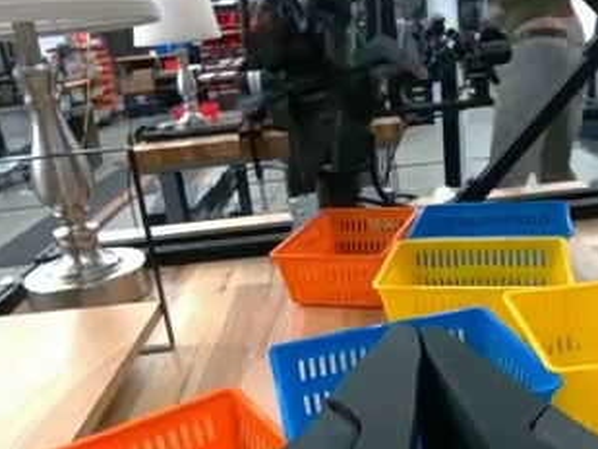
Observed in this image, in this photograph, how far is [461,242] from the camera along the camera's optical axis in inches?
22.95

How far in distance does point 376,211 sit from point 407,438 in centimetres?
66.8

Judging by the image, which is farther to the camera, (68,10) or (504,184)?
(504,184)

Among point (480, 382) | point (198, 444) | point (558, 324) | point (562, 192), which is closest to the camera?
point (480, 382)

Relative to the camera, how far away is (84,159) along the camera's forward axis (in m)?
0.69

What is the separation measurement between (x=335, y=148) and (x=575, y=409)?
0.45 meters

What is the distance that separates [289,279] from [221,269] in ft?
0.54

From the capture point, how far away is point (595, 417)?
1.224ft

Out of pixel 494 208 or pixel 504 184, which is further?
pixel 504 184

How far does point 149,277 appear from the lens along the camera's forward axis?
2.461ft

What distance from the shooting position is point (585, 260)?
0.63m

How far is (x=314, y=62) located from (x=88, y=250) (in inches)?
12.45

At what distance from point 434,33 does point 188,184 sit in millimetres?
1564

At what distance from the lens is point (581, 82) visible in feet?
2.37

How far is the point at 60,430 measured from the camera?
0.40m

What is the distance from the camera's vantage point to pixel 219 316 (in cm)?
63.1

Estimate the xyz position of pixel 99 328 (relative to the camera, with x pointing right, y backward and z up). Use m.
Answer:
(-0.165, -0.544, -0.087)

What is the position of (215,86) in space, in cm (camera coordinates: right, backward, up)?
(-27.7, -220.4, 47.1)

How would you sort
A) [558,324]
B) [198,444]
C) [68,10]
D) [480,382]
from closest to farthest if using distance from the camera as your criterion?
1. [480,382]
2. [198,444]
3. [558,324]
4. [68,10]

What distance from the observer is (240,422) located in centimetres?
34.8

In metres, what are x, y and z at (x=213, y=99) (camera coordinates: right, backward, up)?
(-0.285, -2.221, 0.428)

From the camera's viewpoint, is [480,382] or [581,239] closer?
[480,382]

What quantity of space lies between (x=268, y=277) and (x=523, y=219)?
28.9 cm
